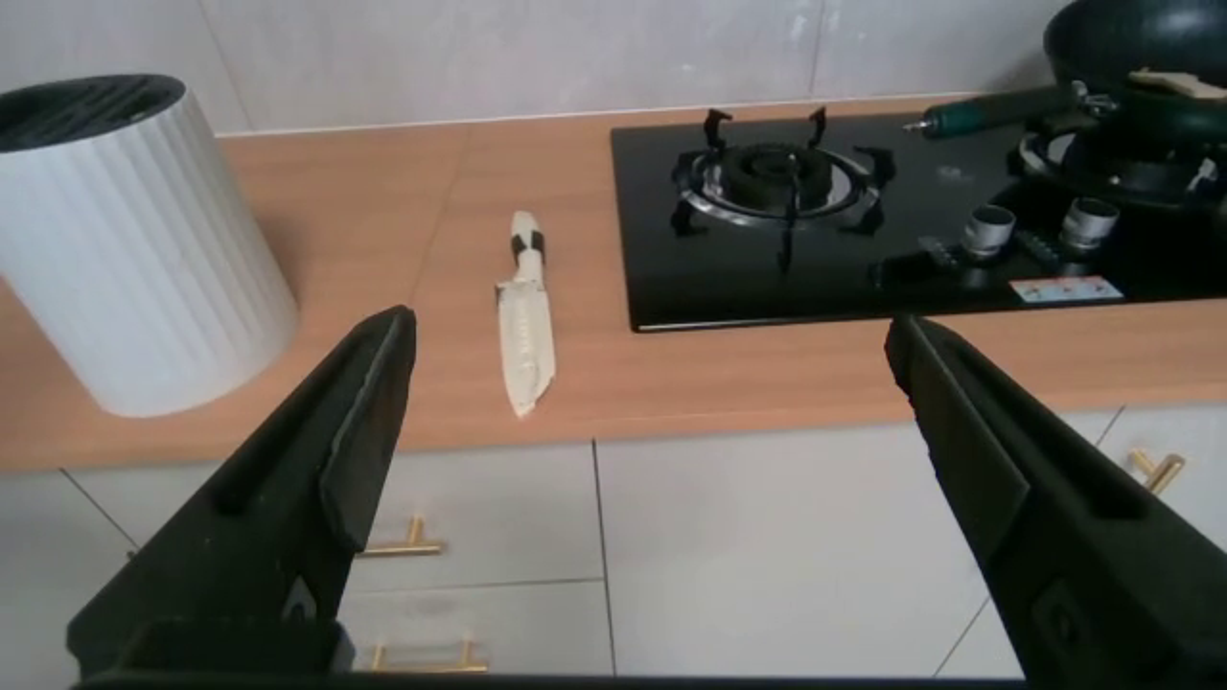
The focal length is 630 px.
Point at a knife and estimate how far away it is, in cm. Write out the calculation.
Pixel: (526, 332)
Opposite edges: (500, 316), (549, 311)
Apparent span = sqrt((549 - 500)**2 + (316 - 311)**2) = 49 px
Real span ~ 3.9 cm
Distance from the camera = focal length * real span / apparent span = 630 * 3.9 / 49 = 50.1 cm
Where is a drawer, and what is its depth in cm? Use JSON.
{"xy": [530, 629], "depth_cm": 64.8}
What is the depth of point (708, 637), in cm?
68.7
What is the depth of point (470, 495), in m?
0.474
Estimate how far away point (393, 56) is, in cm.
79.9
